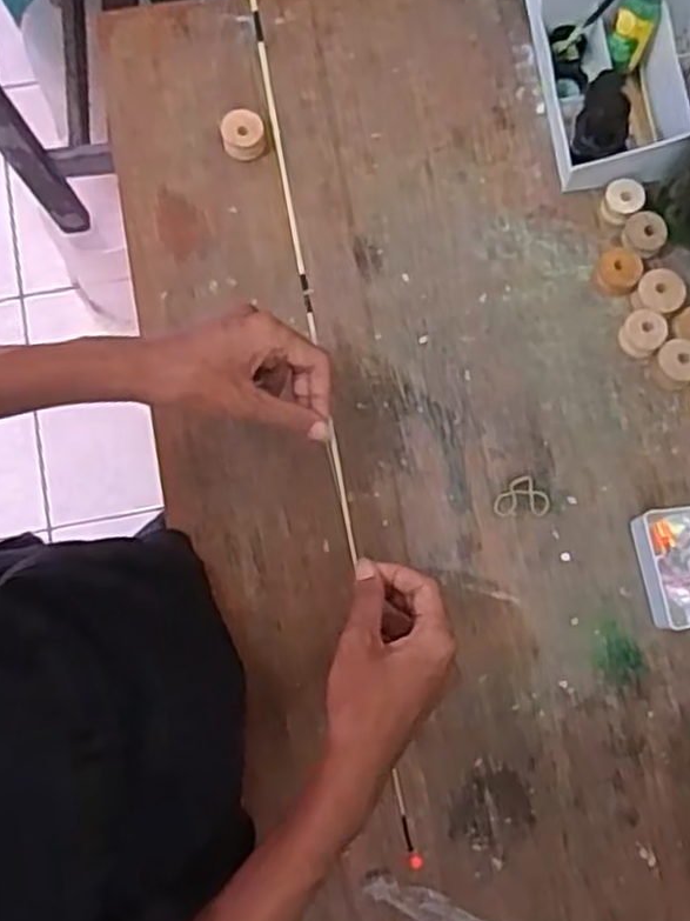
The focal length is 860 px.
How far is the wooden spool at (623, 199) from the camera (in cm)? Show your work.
Edges: (620, 178), (620, 225)
Real size ≈ 3.7 cm
Apparent size = 225 − 178 = 47 px
Depth = focal length × real size / apparent size = 860 × 3.7 / 47 = 67.7 cm
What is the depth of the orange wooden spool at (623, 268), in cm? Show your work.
Edges: (620, 246), (620, 295)
Real size ≈ 3.8 cm
Apparent size = 295 − 246 = 49 px
Depth = focal length × real size / apparent size = 860 × 3.8 / 49 = 66.7 cm
